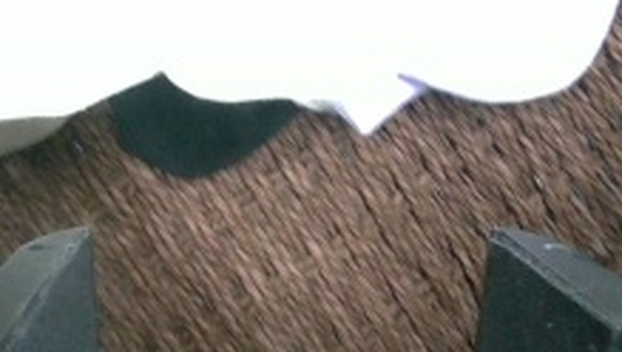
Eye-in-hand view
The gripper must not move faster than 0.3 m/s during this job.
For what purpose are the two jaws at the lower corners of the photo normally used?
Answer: They are normally used to grasp and hold objects.
What's the camera's distance to the spot at pixel (18, 163)?
Answer: 0.186 m
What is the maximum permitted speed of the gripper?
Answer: 0.3 m/s
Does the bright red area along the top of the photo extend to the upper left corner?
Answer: The area is white, not red.
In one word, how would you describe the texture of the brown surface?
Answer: Woven
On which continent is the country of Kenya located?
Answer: Kenya is located in Africa.
